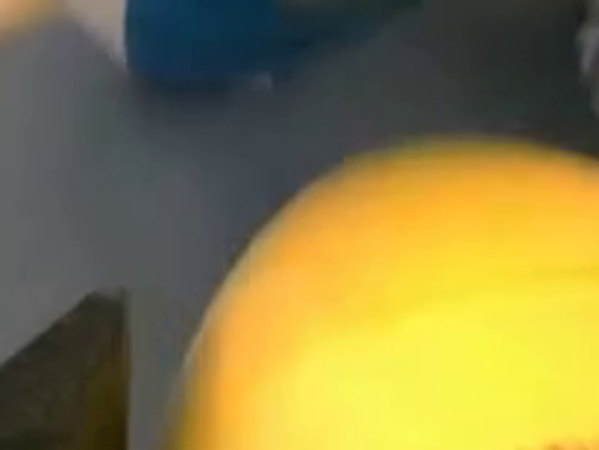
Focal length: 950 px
1. What's nearer the camera in this picture, pixel (63, 445) or pixel (148, 316)?
pixel (63, 445)
2. Which has the lower depth value, pixel (324, 125) or pixel (151, 75)?
pixel (151, 75)
3. Find the distance between pixel (359, 107) and the camera. I need it in millimetres.
197 mm
4. What's the z-distance of pixel (168, 119) from the camera in millimetres?
185 mm
5. From the camera, how far is pixel (186, 127) in millimetres?
186 mm
6. Find the real distance, not the image one, between pixel (148, 316) and pixel (151, 75). I need it in millimetres.
44 mm
